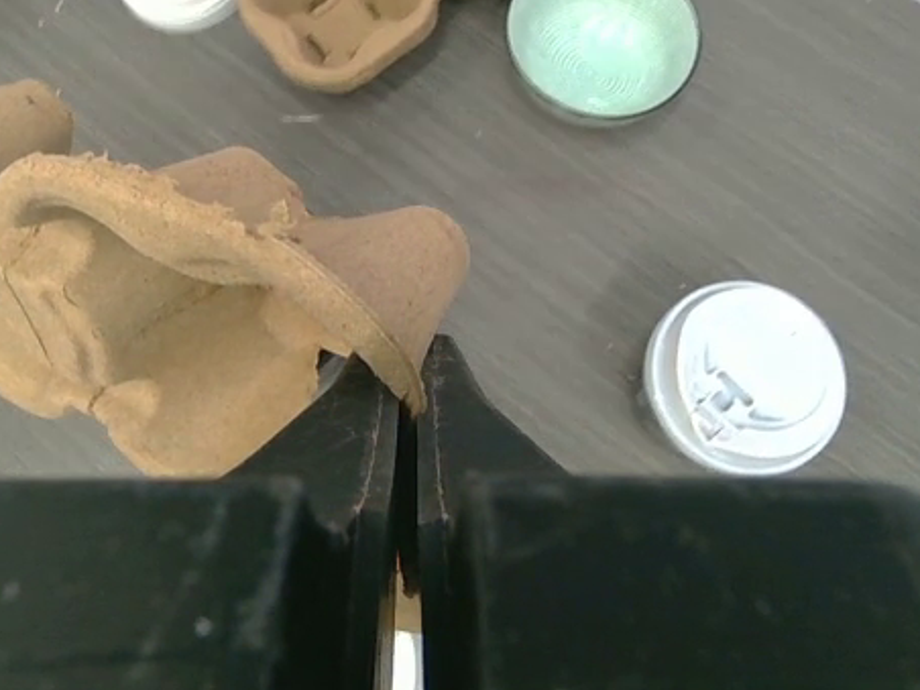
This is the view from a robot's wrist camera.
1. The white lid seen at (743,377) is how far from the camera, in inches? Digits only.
14.1
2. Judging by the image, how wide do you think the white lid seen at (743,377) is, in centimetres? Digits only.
8.5
